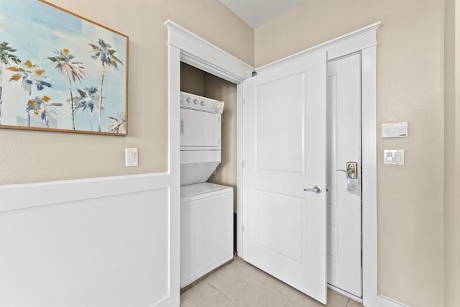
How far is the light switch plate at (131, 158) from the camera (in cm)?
131.2
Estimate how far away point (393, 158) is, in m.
1.43
